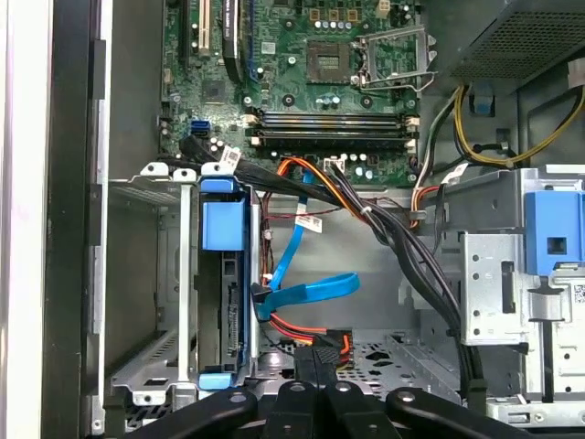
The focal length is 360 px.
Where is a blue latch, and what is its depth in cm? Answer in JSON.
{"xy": [552, 233], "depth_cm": 19.1}
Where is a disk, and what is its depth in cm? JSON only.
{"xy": [228, 311], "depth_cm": 20.2}
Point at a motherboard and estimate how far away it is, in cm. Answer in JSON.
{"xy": [302, 82], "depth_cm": 34.6}
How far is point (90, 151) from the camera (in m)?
0.185
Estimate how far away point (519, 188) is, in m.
0.203
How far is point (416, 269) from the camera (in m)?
0.239
